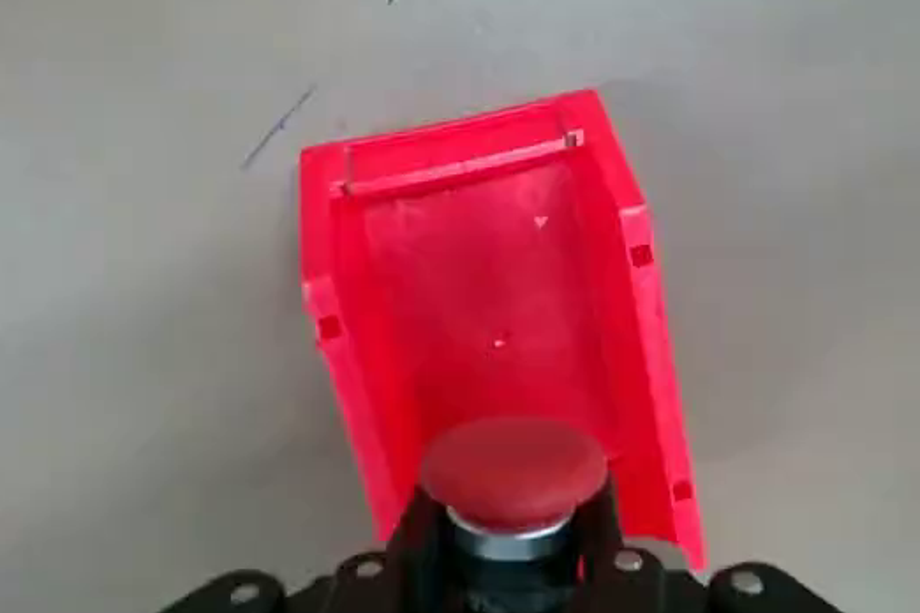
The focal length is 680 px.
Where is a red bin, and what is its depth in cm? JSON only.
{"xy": [494, 295], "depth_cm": 27.4}
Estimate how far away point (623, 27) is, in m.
0.271
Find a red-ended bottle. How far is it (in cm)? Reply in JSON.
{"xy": [515, 476], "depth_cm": 13.1}
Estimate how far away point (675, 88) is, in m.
0.278
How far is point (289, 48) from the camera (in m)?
0.258
